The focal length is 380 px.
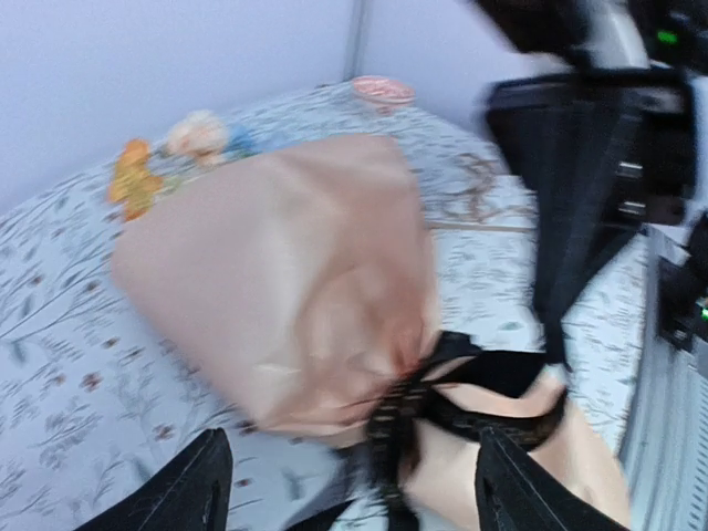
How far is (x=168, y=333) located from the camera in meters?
0.236

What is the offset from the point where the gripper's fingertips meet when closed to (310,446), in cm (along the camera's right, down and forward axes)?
(-2.8, 7.8, 14.6)

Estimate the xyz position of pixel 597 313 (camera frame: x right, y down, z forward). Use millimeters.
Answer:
(286, 62, 370)

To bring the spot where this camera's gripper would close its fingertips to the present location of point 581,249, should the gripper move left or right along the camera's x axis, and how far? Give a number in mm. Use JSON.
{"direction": "right", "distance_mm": 76}

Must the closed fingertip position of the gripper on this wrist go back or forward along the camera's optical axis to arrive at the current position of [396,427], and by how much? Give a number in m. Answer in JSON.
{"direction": "forward", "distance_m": 0.112}

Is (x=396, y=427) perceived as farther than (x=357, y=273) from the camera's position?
No

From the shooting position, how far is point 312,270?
0.713ft

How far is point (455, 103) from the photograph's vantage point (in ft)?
2.377

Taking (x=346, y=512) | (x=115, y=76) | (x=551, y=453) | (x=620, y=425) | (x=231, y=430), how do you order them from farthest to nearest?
(x=115, y=76)
(x=620, y=425)
(x=231, y=430)
(x=346, y=512)
(x=551, y=453)

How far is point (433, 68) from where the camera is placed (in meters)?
0.715

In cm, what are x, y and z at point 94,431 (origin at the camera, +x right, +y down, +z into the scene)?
(-18.7, 12.5, 21.2)

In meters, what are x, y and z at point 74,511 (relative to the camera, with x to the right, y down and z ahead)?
(-0.187, 0.170, 0.167)

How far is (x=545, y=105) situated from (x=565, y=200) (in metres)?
0.047

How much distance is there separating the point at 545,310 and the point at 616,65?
0.101 metres

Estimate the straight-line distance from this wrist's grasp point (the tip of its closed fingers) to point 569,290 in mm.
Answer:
85

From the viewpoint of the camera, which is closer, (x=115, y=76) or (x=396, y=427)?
(x=396, y=427)

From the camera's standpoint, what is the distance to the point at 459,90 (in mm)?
702

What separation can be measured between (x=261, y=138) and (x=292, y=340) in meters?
0.395

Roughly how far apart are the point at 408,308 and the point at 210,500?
201mm

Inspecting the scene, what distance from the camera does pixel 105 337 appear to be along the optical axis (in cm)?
26.6

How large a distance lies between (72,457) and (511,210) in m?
0.550

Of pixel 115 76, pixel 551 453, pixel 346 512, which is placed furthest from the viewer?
pixel 115 76

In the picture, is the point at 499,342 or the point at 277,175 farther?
the point at 499,342

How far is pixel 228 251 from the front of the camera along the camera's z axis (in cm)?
21.5

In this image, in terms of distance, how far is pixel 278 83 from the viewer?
65.8cm

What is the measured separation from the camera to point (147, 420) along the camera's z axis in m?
0.228

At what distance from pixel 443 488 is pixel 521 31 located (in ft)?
0.716
